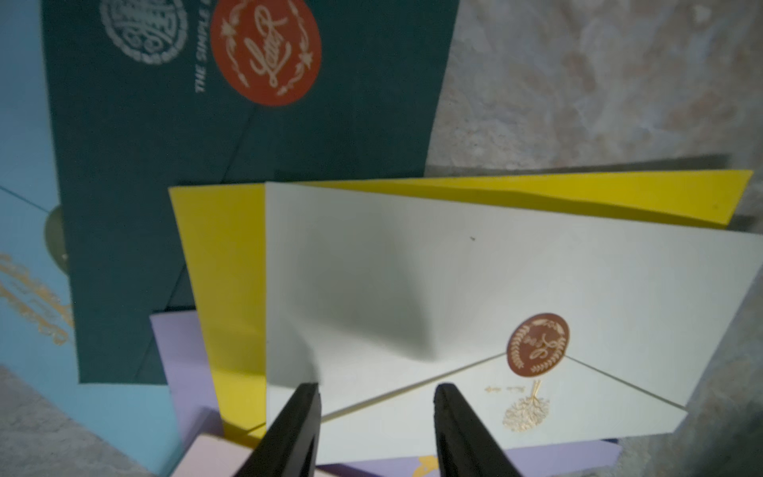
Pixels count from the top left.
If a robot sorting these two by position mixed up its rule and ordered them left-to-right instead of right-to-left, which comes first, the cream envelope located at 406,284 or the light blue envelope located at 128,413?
The light blue envelope
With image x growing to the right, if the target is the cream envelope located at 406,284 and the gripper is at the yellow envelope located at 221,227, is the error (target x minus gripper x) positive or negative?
Positive
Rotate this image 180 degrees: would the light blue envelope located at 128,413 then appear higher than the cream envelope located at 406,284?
Yes
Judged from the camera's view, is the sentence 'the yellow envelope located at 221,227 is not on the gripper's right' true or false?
True
